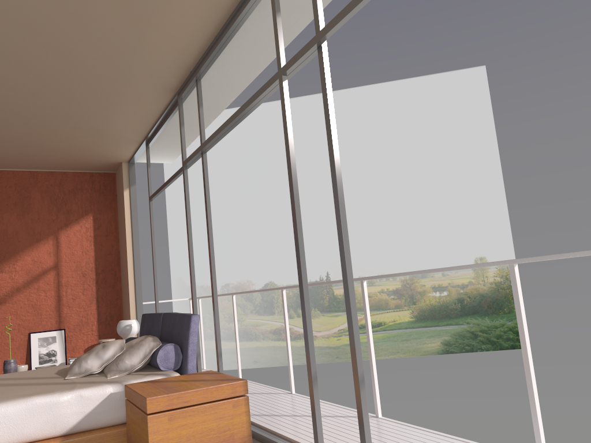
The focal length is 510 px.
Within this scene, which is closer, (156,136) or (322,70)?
(322,70)

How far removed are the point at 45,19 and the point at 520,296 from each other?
3673 mm

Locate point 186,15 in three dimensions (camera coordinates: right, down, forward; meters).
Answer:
(-0.82, -1.55, 3.85)

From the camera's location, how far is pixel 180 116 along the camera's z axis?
520cm

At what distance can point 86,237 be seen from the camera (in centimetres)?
768

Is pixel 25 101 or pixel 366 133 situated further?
pixel 366 133

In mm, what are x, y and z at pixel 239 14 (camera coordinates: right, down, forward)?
(-417, -1536, 3788)

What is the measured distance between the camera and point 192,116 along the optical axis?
596cm

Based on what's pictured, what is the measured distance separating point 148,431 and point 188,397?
25 cm

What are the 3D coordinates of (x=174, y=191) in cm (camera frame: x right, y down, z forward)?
(-608, -149, 2572)

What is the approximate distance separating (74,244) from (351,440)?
5783mm

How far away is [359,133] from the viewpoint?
2418 cm

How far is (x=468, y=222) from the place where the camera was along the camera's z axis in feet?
74.6

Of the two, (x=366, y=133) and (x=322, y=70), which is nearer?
(x=322, y=70)

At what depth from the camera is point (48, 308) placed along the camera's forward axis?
7.28 metres

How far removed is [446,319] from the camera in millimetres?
22465

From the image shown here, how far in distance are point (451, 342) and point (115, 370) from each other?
20.8m

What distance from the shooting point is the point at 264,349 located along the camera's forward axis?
2391cm

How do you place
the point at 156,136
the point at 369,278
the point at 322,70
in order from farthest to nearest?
1. the point at 156,136
2. the point at 369,278
3. the point at 322,70

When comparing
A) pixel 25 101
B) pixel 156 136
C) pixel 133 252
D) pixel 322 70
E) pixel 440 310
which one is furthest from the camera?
pixel 440 310

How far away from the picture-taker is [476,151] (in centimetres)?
2303

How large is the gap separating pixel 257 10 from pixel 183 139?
5.64 ft

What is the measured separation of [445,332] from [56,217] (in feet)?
61.1
